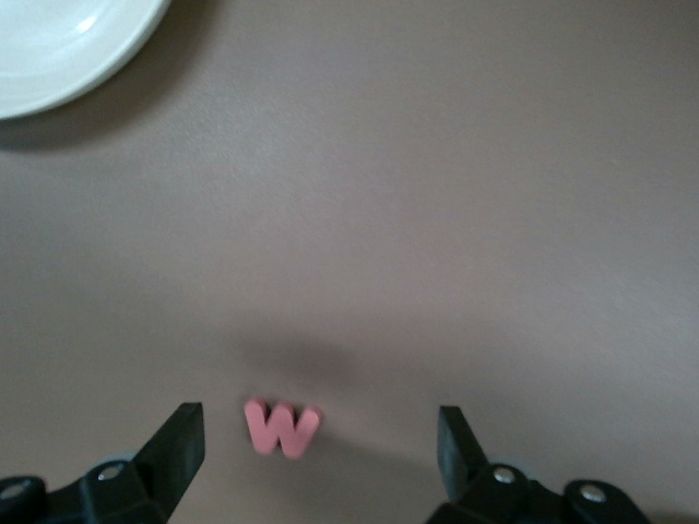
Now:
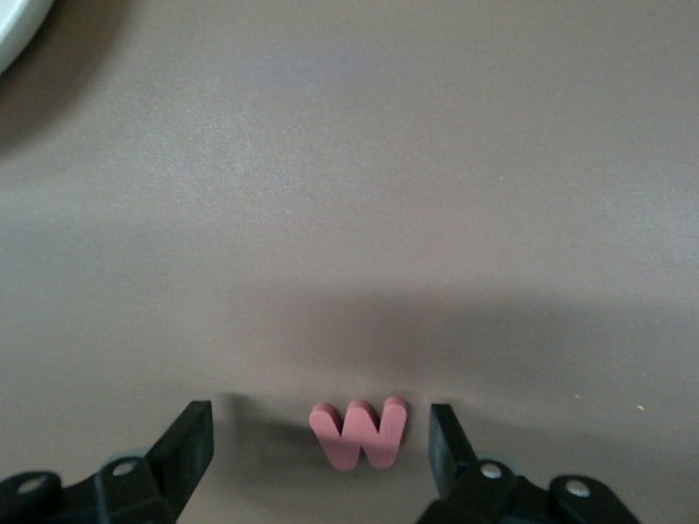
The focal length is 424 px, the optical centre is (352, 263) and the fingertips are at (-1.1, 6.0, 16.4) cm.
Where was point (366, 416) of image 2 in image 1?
[288, 416]
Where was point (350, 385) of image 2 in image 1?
[283, 391]
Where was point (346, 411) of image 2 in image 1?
[275, 409]
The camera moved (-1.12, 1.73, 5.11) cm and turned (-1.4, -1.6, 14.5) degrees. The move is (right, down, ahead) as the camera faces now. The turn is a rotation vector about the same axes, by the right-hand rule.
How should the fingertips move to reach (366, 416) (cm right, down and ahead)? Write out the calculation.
In image 1: (288, 416)
Lens distortion: small
Without the rotation = (288, 416) rotated by (1.4, 1.6, -14.5) degrees = (339, 414)
Parallax in x = 339 − 366 = -27 px
Pixels from centre = 339 − 352 = -13 px
Depth = (focal length × move right − pixels from centre × move ahead) / parallax = (424 × (-1.12) − (-13) × 5.11) / (-27) = (-474.88 − (-66.43)) / (-27) = -408.45 / (-27) = 15.1 cm
Right of the camera = (x − centre x) × depth / focal length = (366 − 352) × 15.1 / 424 = 0.5 cm
Down from the camera = (y − centre y) × depth / focal length = (416 − 263) × 15.1 / 424 = 5.4 cm
Offset = (right, down, depth) − fingertips = (0.5, 5.4, 15.1) − (-1.1, 6.0, 16.4) = (1.6, -0.6, -1.3) cm
If I closed now, would that point be between the fingertips? yes
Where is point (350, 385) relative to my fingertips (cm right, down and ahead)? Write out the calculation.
In image 1: (283, 391)
Lens distortion: small
Without the rotation = (283, 391) rotated by (1.4, 1.6, -14.5) degrees = (328, 391)
Parallax in x = 328 − 350 = -22 px
Pixels from centre = 328 − 352 = -24 px
Depth = (focal length × move right − pixels from centre × move ahead) / parallax = (424 × (-1.12) − (-24) × 5.11) / (-22) = (-474.88 − (-122.64)) / (-22) = -352.24 / (-22) = 16.0 cm
Right of the camera = (x − centre x) × depth / focal length = (350 − 352) × 16.0 / 424 = -0.1 cm
Down from the camera = (y − centre y) × depth / focal length = (385 − 263) × 16.0 / 424 = 4.6 cm
Offset = (right, down, depth) − fingertips = (-0.1, 4.6, 16.0) − (-1.1, 6.0, 16.4) = (1.0, -1.4, -0.4) cm
If I closed now, would that point be between the fingertips? maybe
